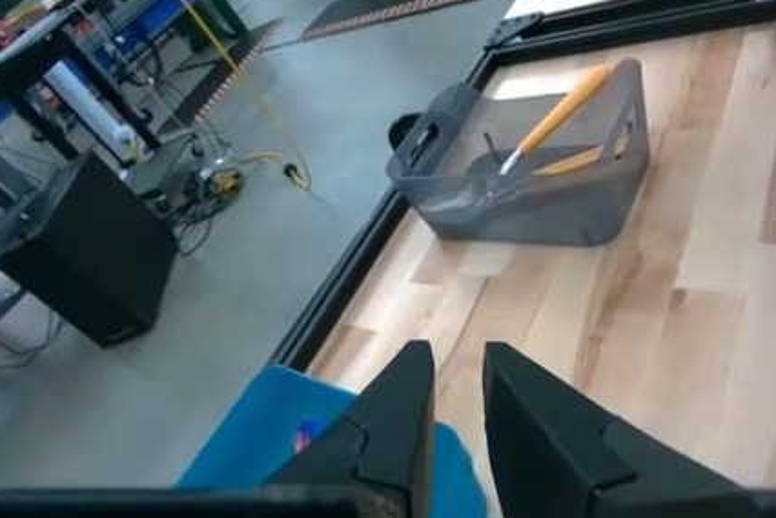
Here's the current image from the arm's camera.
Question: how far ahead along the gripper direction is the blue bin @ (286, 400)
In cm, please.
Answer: 27.2

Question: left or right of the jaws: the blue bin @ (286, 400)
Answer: left

